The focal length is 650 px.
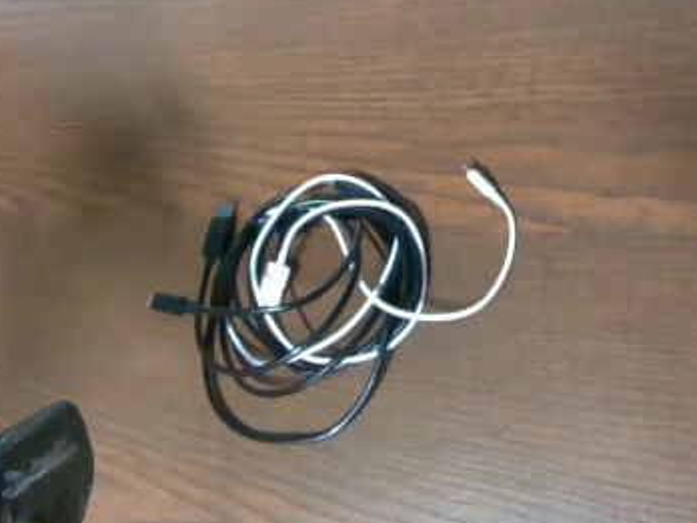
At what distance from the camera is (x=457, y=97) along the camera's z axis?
0.390 meters

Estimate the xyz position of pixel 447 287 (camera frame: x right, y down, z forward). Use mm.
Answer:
(56, 14, 360)

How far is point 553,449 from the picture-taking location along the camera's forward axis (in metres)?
0.312

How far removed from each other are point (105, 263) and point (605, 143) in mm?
358

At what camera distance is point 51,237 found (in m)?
0.530

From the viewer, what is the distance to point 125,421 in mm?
441

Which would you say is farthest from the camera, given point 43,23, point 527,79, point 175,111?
point 43,23

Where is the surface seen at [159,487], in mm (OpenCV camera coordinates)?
(-114, 137, 414)

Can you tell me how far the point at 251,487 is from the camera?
38.4 cm

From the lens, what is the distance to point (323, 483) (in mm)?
364

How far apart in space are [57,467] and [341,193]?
1.036 ft

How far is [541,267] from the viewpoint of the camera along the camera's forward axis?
1.109ft

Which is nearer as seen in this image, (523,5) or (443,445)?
(443,445)

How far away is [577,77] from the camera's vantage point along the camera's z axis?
35.7cm

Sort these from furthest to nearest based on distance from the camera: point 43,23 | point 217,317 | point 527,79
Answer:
point 43,23 → point 217,317 → point 527,79

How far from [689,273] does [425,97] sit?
0.616ft

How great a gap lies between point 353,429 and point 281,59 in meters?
0.266

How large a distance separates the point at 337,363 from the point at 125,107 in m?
0.306

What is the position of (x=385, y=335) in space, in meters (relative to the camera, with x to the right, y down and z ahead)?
(0.021, 0.040, 0.360)

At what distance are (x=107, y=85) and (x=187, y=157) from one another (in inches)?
5.10

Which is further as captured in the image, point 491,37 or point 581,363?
point 491,37

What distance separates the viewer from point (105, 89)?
55.4 cm

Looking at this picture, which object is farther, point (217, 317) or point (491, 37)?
point (217, 317)
